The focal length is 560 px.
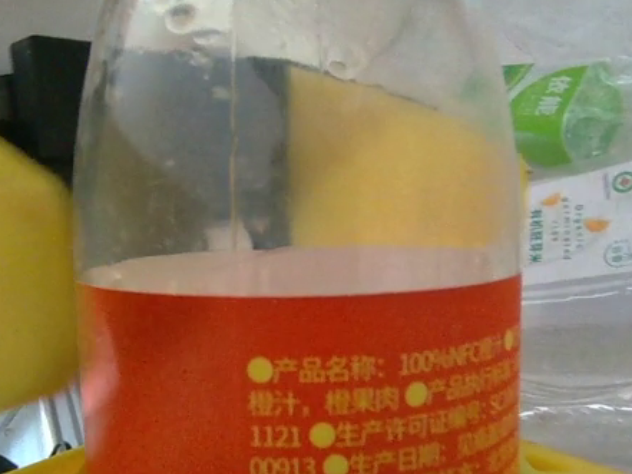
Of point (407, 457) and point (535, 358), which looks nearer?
point (407, 457)

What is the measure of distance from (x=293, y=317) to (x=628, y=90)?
310 millimetres

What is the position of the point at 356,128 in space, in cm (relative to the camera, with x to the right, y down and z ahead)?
(0.4, -1.2, 6.4)

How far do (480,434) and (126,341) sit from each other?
1.59 inches

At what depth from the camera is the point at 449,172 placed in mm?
67

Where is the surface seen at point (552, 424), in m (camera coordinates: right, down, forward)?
(0.121, 0.097, 0.289)

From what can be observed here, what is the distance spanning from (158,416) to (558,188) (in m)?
0.281

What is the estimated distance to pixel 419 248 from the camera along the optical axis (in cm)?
6.3

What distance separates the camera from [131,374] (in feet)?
0.195

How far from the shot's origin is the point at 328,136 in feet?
0.207

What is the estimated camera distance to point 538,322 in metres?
0.282

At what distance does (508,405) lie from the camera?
6.7 cm

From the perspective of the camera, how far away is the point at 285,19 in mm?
65

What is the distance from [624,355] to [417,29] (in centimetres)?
24.8

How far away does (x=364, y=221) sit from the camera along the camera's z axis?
0.203ft

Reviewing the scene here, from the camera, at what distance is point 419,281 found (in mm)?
61

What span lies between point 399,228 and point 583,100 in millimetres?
293

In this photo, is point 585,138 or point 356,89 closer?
point 356,89

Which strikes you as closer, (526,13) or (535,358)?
(535,358)

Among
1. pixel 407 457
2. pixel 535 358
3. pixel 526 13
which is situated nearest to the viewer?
pixel 407 457

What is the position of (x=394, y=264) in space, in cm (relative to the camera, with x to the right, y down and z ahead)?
(0.8, 0.3, 6.1)

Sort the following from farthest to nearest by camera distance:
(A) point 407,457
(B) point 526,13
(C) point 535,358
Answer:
1. (B) point 526,13
2. (C) point 535,358
3. (A) point 407,457
